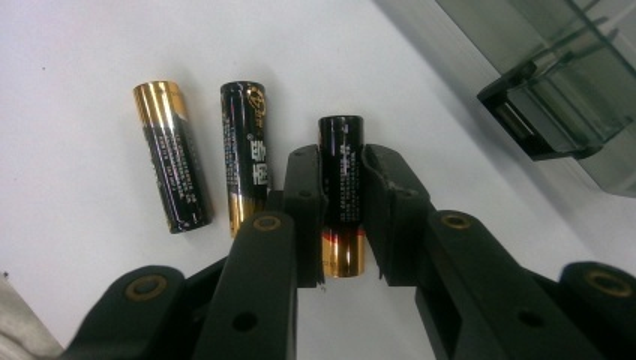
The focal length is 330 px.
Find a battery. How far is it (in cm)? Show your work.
Position in the image: (158, 93)
Edges: (154, 81), (191, 228)
Span in pixels = √((191 - 154)² + (228 - 81)²) = 152 px
True span ≈ 4.8 cm
Distance = focal length × true span / span in pixels = 330 × 4.8 / 152 = 10.4 cm
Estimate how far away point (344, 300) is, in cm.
11.3
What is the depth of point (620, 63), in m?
0.06
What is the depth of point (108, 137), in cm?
12.0
